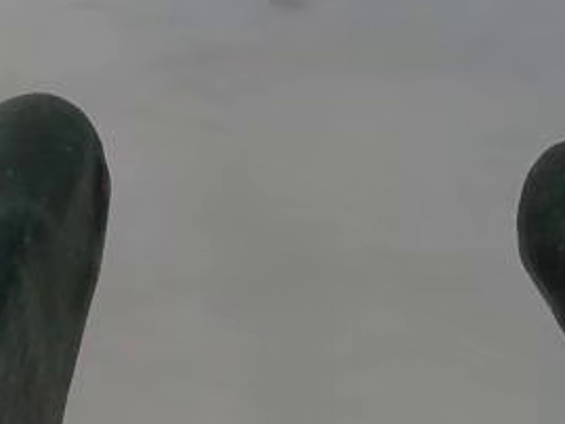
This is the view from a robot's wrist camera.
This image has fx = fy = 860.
Range to the spot at (561, 219)? I need it in cm.
9.7
What's the distance to the spot at (24, 145) from the camera position? I need it in cm.
8.7
What's the z-distance of the spot at (557, 215) from the camera? I need it in cm.
9.8
depth of the spot at (5, 303)
I need it in cm.
6.7
